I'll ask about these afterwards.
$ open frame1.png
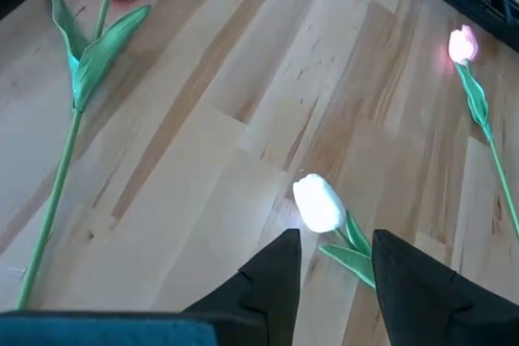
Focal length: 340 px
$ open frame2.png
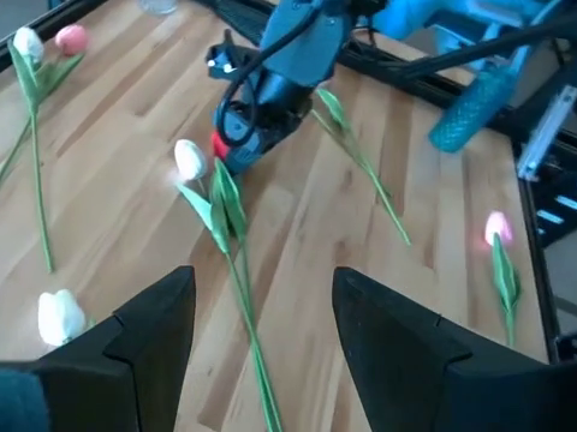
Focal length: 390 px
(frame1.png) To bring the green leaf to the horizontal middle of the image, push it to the left.
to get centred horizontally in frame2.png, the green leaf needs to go right.
